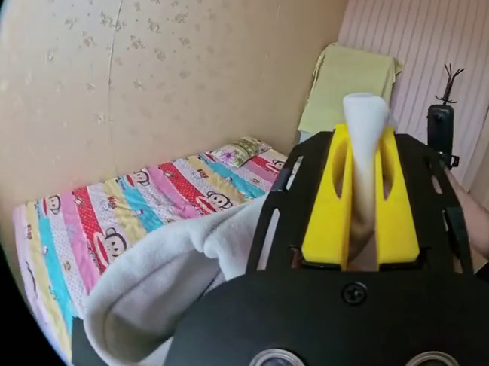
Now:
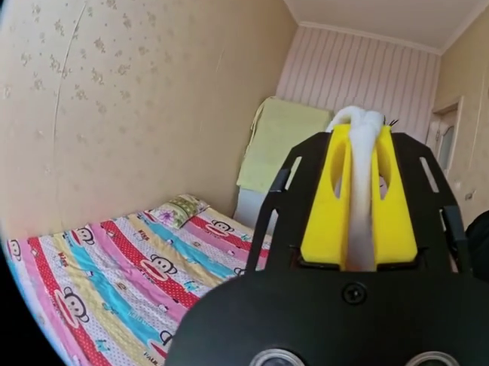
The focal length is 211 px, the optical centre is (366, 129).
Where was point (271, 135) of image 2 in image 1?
[333, 81]
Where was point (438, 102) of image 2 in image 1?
out of view
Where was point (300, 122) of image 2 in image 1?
[362, 68]
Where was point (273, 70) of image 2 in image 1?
[334, 17]
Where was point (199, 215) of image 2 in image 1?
[260, 155]
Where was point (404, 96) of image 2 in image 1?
[471, 44]
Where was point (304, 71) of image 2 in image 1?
[366, 18]
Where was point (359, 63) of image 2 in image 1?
[423, 9]
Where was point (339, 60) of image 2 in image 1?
[402, 6]
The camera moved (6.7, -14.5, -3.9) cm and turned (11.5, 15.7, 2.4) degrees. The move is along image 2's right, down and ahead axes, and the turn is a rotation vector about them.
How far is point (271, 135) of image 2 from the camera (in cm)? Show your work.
In image 1: (333, 81)
Lens distortion: too large to triangulate
Depth by eye: about 264.0 cm
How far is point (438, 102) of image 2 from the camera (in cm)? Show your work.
In image 1: out of view, so can't triangulate
Depth by eye: about 302.0 cm
